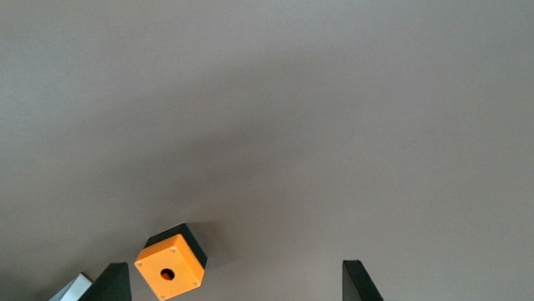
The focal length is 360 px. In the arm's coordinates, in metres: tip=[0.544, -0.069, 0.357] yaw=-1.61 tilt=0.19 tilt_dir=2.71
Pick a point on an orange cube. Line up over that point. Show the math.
Orange cube: at (172, 261)
Where the gripper would land: (268, 103)
Gap right in the image ~ -0.137 m
Gap up in the image ~ -0.221 m
Image right, in the arm's axes = (cos(yaw), sin(yaw)) = (cos(-1.61), sin(-1.61)) = (-0.039, -0.999)
Image up, in the arm's axes = (-sin(yaw), cos(yaw)) = (0.999, -0.039)
Move = gap right * image right + gap up * image up = -0.137 * (-0.039, -0.999) + (-0.221) * (0.999, -0.039) = (-0.215, 0.145) m
Goal = tip + move = (0.544, -0.069) + (-0.215, 0.145) = (0.329, 0.076) m
Length of the move = sqrt((-0.215)**2 + 0.145**2) = 0.259 m
Lined up before moving (within 0.02 m)? 0.259 >= 0.02, so no
